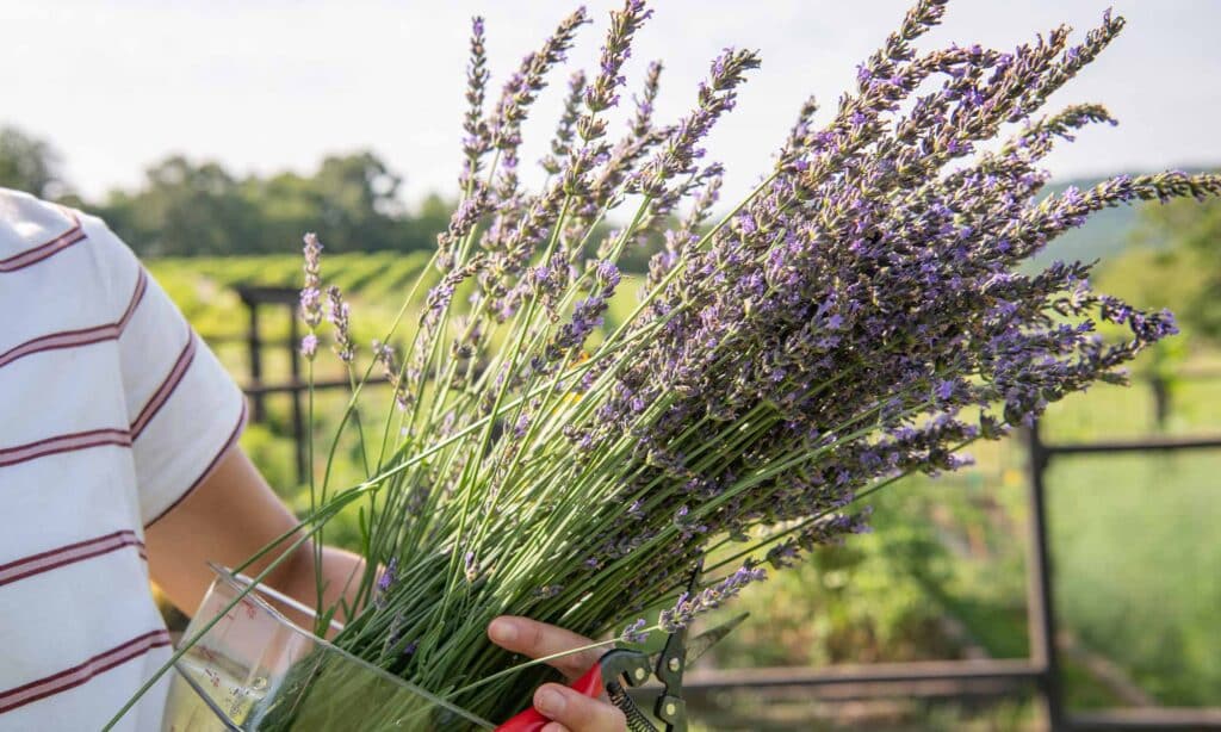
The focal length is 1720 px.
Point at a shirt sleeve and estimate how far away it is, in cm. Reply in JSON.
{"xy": [165, 383], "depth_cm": 121.6}
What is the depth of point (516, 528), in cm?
96.3
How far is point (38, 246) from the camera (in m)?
1.154
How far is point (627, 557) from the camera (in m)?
0.950
